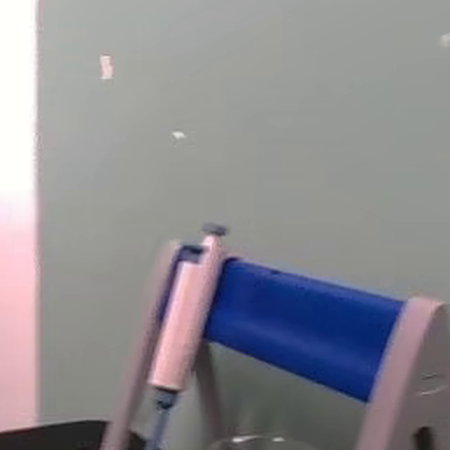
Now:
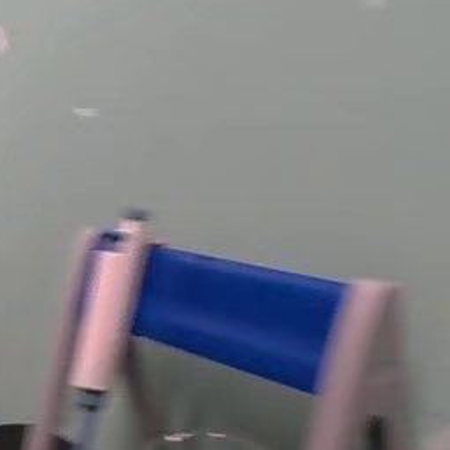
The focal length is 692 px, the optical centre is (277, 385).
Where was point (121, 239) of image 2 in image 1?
[201, 251]
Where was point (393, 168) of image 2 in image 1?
out of view
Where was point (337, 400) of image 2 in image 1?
[387, 409]
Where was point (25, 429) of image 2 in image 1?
[106, 425]
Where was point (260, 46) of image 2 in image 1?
[340, 79]
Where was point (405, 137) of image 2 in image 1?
out of view
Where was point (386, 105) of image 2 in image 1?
out of view
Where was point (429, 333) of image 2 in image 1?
out of view
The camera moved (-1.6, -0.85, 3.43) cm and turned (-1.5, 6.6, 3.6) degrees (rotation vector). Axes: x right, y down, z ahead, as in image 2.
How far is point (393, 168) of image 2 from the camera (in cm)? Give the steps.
In image 1: out of view, so can't triangulate
Depth ≈ 46.9 cm
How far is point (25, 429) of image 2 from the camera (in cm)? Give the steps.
In image 1: (106, 425)
Lens distortion: small
With the camera's turn undone = (106, 425) rotated by (1.5, -6.6, -3.6) degrees = (21, 422)
Disparity in y = 422 − 429 = -7 px, too small to triangulate
Depth ≈ 82.5 cm
